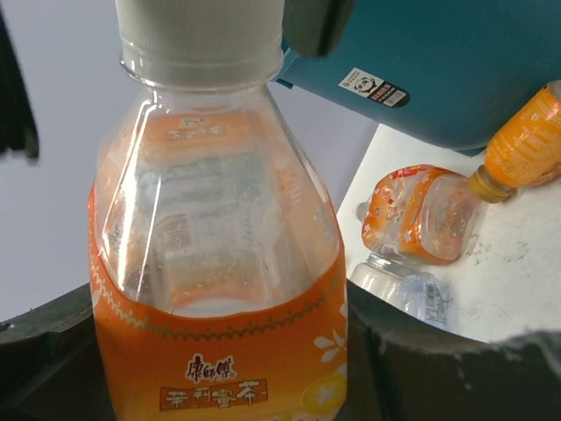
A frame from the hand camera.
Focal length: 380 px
Is the surface at (x=349, y=235) more distant from the camera than 30 cm?
A. Yes
B. No
Answer:
A
Which one's nearer, the surface at (x=296, y=338) or the surface at (x=495, y=293)?
A. the surface at (x=296, y=338)
B. the surface at (x=495, y=293)
Answer:
A
More than 20 cm between the camera and the surface at (x=531, y=67)?
A. Yes
B. No
Answer:
A
Estimate depth: the surface at (x=335, y=21).
A. 16.6 cm
B. 10.0 cm
Answer:
B
Depth reading at the surface at (x=486, y=288)?
A. 28.0 cm
B. 57.6 cm
C. 40.2 cm
D. 82.7 cm
Answer:
C
I'd like the distance from the camera to the surface at (x=218, y=110).
A. 8.1 cm
B. 13.3 cm
C. 4.9 cm
D. 2.9 cm
Answer:
A
From the surface at (x=349, y=235), how far is the surface at (x=531, y=67)?
A. 37.9 cm
B. 9.4 cm
C. 76.0 cm
D. 18.9 cm
Answer:
A
